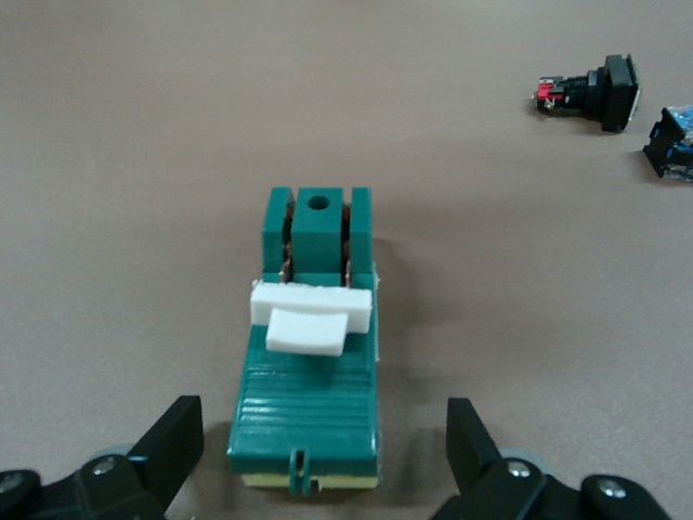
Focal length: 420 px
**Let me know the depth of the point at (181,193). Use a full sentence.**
The camera is separated from the point at (181,193) by 9.8 inches.

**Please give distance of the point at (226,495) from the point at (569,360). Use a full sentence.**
The estimated distance from the point at (569,360) to the point at (226,495) is 5.5 inches.

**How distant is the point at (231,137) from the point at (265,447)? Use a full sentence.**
The distance from the point at (265,447) to the point at (231,137) is 9.0 inches.

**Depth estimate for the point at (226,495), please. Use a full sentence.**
Along the camera's viewing axis, the point at (226,495) is 5.4 inches out.

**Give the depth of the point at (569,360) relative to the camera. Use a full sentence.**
Seen from the camera, the point at (569,360) lies at a depth of 6.7 inches.

